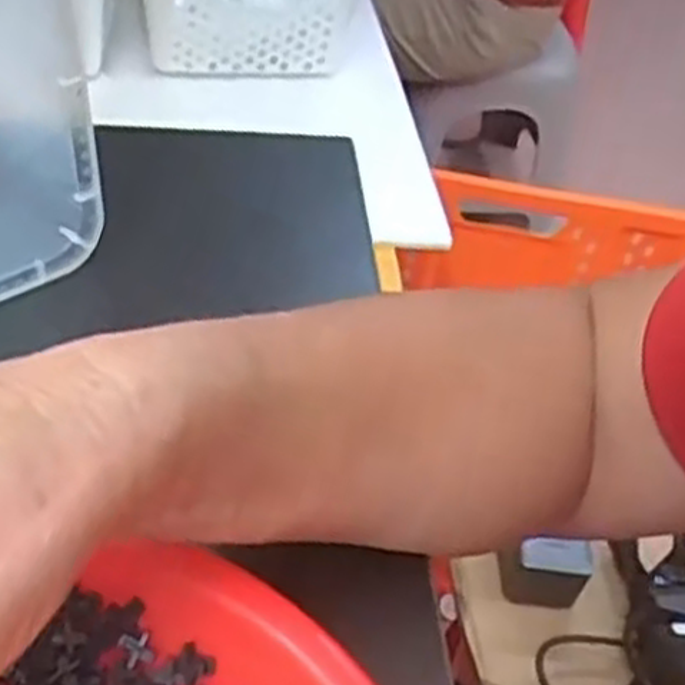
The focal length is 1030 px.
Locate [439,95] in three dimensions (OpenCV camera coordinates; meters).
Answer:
(0.143, -0.371, 1.552)

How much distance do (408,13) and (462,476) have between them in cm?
110.4

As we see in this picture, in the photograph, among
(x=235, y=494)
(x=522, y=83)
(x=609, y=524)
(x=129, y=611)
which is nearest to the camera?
(x=235, y=494)

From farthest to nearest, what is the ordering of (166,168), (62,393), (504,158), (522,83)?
(504,158)
(522,83)
(166,168)
(62,393)

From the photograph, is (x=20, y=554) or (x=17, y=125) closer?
(x=20, y=554)

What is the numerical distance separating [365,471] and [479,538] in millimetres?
56

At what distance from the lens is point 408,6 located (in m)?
1.27

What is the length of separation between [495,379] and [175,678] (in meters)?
0.12

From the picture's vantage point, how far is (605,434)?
0.33 m

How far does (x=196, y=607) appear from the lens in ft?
0.89

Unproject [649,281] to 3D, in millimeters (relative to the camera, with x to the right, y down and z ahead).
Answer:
(96, -20, 336)

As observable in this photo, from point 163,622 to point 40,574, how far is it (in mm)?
111

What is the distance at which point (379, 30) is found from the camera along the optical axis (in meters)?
0.99

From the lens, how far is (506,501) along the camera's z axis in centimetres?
29.7

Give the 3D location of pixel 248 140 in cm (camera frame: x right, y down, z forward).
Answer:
(-4.3, -9.2, 46.1)

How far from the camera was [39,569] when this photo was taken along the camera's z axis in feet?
0.54

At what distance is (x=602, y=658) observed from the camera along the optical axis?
759mm

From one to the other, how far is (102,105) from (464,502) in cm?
72.7

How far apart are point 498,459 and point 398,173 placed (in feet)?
2.79

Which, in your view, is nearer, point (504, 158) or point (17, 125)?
point (17, 125)

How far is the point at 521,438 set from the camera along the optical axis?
289 millimetres

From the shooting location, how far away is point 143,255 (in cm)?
47.3

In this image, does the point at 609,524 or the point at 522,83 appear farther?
the point at 522,83
